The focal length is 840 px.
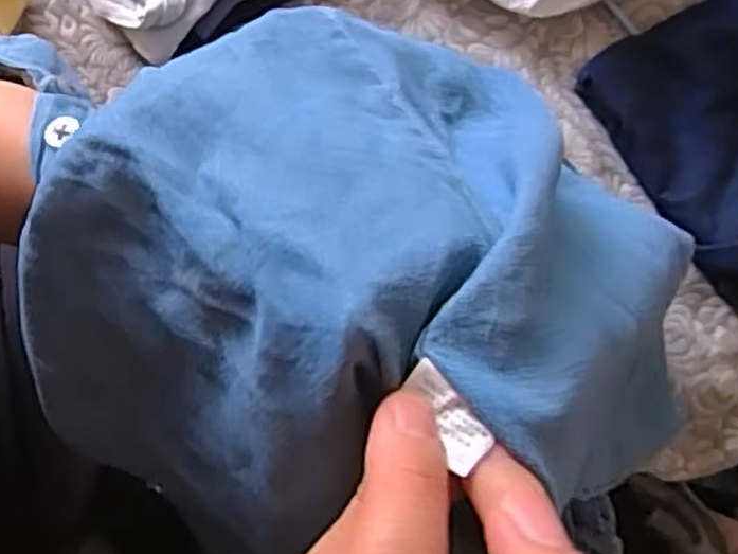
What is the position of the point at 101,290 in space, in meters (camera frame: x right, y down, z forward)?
(-0.077, 0.004, 0.237)

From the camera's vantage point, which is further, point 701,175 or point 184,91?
point 701,175

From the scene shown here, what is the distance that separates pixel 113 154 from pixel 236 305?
5.4 centimetres

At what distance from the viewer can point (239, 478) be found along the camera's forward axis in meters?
0.251

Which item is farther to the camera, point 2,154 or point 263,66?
point 2,154

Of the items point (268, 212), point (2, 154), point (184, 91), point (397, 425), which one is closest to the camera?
point (397, 425)

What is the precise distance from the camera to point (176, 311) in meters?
0.231

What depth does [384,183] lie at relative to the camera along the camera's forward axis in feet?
0.696

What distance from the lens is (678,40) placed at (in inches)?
22.24

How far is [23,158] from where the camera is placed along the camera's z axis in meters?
0.274

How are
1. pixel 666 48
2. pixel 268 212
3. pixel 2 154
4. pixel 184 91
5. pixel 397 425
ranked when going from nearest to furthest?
pixel 397 425 < pixel 268 212 < pixel 184 91 < pixel 2 154 < pixel 666 48

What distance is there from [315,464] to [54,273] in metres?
0.092

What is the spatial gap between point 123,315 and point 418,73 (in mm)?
122

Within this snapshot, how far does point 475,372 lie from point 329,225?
47 mm

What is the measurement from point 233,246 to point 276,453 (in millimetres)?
55

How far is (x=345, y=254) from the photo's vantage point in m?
0.191

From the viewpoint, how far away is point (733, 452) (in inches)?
23.62

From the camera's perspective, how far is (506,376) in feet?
0.643

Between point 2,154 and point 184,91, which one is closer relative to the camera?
point 184,91

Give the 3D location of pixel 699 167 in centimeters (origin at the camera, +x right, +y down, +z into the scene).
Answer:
(21.8, -7.4, 57.0)

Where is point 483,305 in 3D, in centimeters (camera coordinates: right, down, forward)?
(2.6, 0.6, 19.6)

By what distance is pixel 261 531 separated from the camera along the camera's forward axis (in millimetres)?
266

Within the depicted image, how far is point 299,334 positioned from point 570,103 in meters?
0.429
